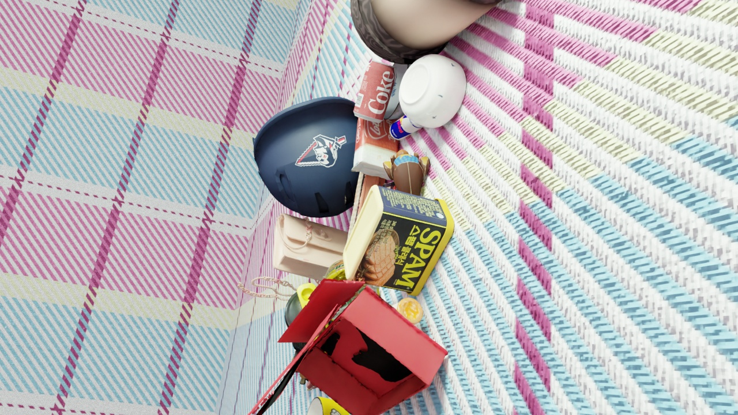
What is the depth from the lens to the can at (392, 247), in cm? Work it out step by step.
Opposite edges: (352, 228), (443, 250)
Actual size across the view ≈ 12.8 cm
Apparent size = √((443 − 352)² + (250 − 228)²) = 94 px
Focal length ≈ 530 px
Distance = focal length × actual size ÷ apparent size = 530 × 12.8 ÷ 94 = 72.2 cm
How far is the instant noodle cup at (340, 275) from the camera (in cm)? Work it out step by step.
Opposite edges: (334, 317), (379, 292)
Actual size across the view ≈ 8.8 cm
Apparent size = √((379 − 334)² + (317 − 292)²) = 51 px
Distance = focal length × actual size ÷ apparent size = 530 × 8.8 ÷ 51 = 91.5 cm
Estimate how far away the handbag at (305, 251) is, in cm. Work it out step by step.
Opposite edges: (273, 239), (342, 258)
Actual size across the view ≈ 14.5 cm
Apparent size = √((342 − 273)² + (258 − 239)²) = 72 px
Distance = focal length × actual size ÷ apparent size = 530 × 14.5 ÷ 72 = 106.7 cm
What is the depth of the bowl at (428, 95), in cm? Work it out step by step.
Opposite edges: (432, 54), (432, 128)
Actual size across the view ≈ 10.7 cm
Apparent size = 128 − 54 = 74 px
Distance = focal length × actual size ÷ apparent size = 530 × 10.7 ÷ 74 = 76.6 cm
